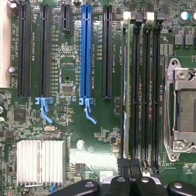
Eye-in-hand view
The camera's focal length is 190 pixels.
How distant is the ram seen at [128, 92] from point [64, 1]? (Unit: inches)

4.4 inches.

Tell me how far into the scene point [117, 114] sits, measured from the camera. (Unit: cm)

18.9 centimetres.

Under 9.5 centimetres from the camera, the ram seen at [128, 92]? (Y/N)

N.

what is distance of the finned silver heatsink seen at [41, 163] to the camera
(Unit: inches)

7.5 inches.

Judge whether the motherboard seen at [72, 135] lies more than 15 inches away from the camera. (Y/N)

N.

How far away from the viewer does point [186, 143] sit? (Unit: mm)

178 millimetres.

